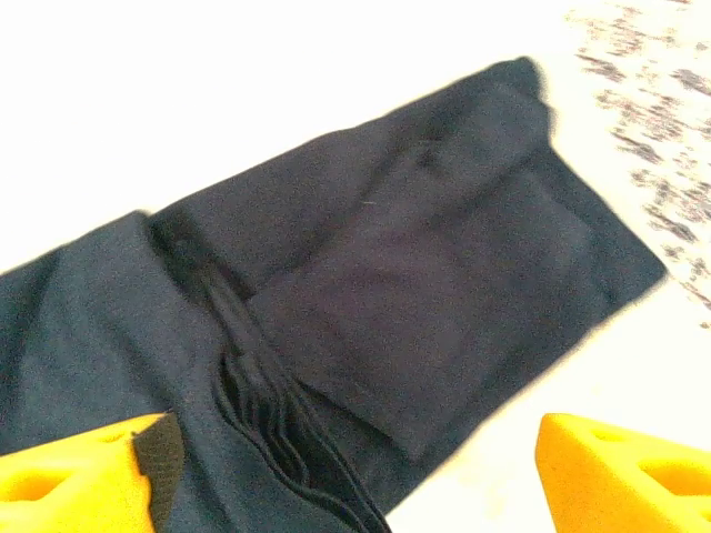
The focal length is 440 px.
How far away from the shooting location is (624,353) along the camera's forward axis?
32.6 cm

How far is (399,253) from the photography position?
236 mm

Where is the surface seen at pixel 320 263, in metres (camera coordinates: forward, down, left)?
(0.212, -0.004, 0.017)

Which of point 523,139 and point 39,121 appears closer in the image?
point 39,121

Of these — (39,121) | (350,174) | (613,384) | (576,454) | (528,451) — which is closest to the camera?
(576,454)

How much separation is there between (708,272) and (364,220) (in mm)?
248

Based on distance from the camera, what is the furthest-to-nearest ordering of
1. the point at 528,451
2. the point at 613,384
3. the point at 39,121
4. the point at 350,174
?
1. the point at 613,384
2. the point at 528,451
3. the point at 350,174
4. the point at 39,121

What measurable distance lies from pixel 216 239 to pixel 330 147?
8.2cm

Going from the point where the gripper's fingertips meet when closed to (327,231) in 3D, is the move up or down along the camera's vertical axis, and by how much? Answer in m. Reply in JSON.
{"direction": "up", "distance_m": 0.055}

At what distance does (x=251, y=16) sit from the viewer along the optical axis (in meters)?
0.23

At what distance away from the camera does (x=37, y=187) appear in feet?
0.58

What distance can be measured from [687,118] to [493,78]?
120 mm

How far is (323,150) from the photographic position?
0.763 feet

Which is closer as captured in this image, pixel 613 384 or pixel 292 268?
pixel 292 268

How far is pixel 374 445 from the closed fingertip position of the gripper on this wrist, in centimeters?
13.0

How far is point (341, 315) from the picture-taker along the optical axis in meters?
0.21

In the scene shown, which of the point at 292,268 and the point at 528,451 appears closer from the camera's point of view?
the point at 292,268

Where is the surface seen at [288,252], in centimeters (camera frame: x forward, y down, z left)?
(21.1, -0.9, 3.3)

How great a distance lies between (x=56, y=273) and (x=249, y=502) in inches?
4.37

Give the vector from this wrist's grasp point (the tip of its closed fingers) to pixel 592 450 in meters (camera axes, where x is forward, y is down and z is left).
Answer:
(-0.020, -0.005, -0.039)

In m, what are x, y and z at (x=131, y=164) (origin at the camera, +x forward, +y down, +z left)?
(0.193, -0.047, 0.100)

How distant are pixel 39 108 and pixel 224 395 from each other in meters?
0.14

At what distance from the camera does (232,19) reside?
0.23 m

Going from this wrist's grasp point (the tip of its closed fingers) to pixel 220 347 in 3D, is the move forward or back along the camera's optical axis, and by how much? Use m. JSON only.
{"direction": "forward", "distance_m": 0.077}

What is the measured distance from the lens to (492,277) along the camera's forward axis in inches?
10.45

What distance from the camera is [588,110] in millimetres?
309

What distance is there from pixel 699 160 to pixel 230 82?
0.937ft
